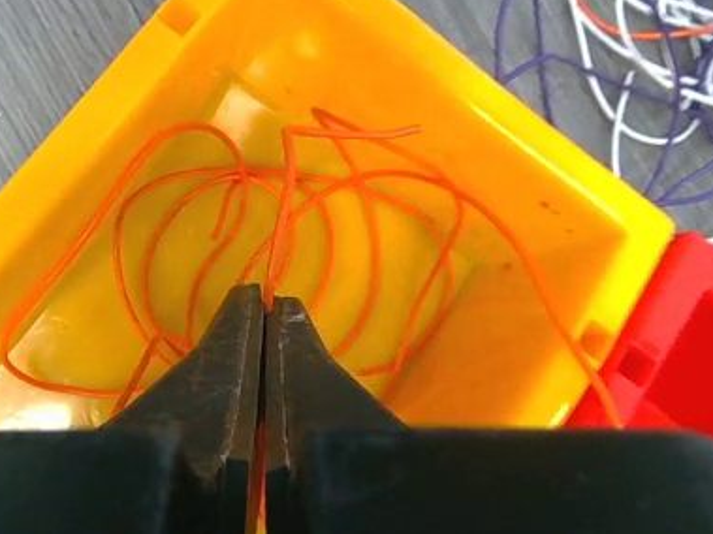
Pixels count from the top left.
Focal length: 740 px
> What depth does the camera see the point at (486,89) at?
0.162 m.
> The point at (21,145) is how far from the camera?
0.207 m.
> How far is it from the point at (277,408) over to the point at (486,89)?
0.100 m.
> The point at (522,123) or the point at (495,286), farther from camera?
The point at (495,286).
> Give the range difference of the point at (318,151) relative to the point at (61,173).
0.082 m.
> how far the point at (61,173) from the point at (21,145)
0.085 m.
